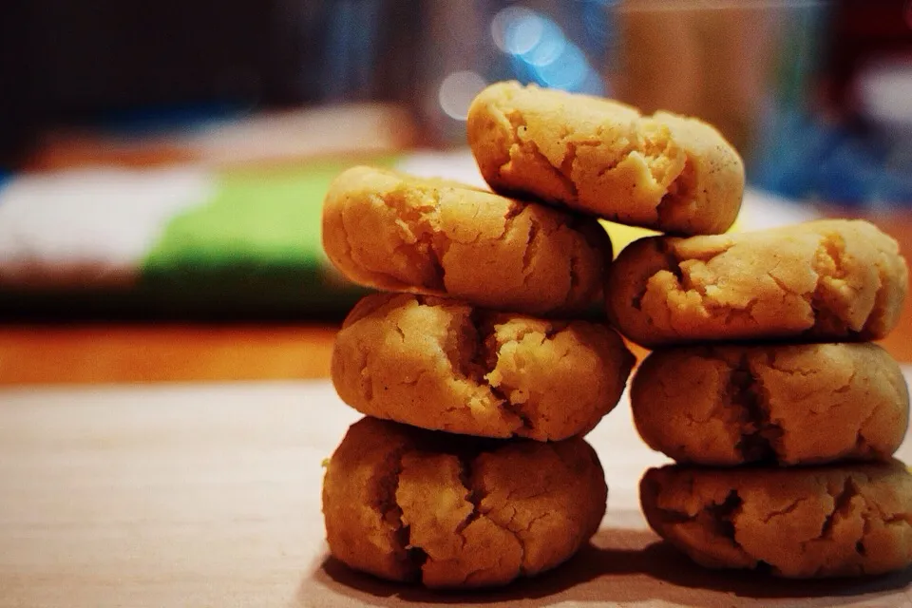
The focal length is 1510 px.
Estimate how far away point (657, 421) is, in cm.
23.9
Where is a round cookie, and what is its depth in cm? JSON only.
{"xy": [477, 368], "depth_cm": 23.1}
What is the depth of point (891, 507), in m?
0.236
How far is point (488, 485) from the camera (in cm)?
23.4
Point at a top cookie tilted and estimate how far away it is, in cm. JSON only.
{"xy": [463, 243], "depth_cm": 22.9}
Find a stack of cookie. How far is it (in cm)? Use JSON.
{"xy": [475, 363], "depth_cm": 23.2}
